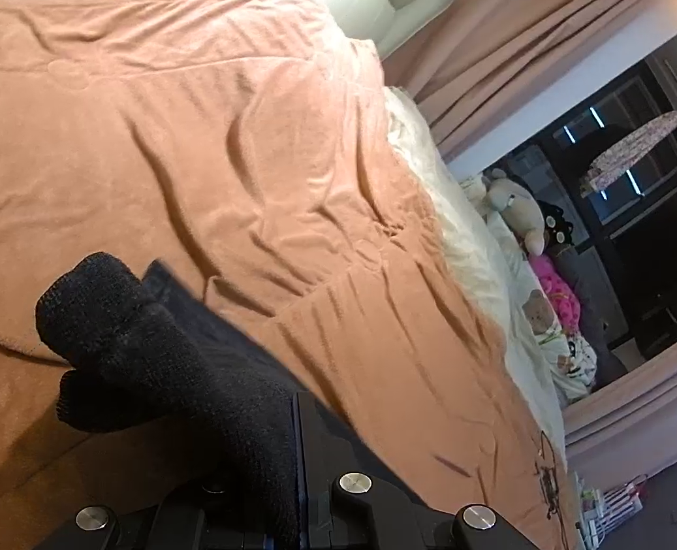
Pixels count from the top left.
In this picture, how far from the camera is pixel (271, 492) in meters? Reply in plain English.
Looks like 0.070 meters.
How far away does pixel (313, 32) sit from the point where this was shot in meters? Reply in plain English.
About 0.554 meters.
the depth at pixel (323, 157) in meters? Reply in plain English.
It's roughly 0.586 meters from the lens.
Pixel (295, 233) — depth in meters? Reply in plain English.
Its depth is about 0.487 meters.
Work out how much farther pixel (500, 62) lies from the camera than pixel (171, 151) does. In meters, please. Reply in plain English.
Something like 0.951 meters.
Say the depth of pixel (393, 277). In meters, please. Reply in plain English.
About 0.645 meters from the camera.
